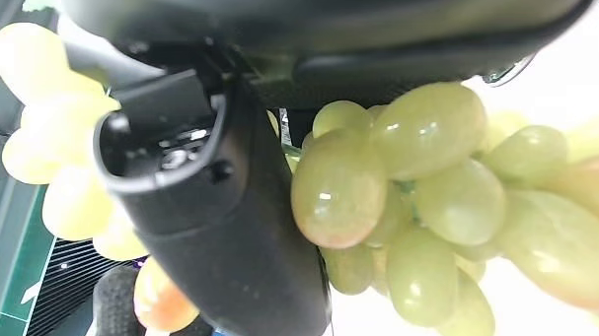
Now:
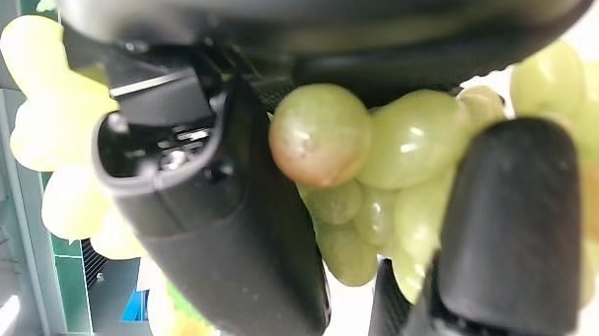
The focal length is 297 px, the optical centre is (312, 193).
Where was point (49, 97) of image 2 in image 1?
moved
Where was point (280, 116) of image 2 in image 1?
moved
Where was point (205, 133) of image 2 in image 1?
moved
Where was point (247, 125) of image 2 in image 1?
on the gripper
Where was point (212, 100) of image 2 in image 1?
moved
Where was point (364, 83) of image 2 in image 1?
on the gripper
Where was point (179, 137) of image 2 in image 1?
moved
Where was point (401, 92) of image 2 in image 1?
on the gripper
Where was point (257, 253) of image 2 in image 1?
on the gripper
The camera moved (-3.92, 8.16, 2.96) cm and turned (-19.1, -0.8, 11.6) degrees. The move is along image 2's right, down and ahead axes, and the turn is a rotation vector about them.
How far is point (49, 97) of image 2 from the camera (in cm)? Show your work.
In image 1: it moved, so can't triangulate
Depth: about 7.9 cm
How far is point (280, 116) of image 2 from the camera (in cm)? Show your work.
In image 1: it moved, so can't triangulate
Depth: about 6.1 cm
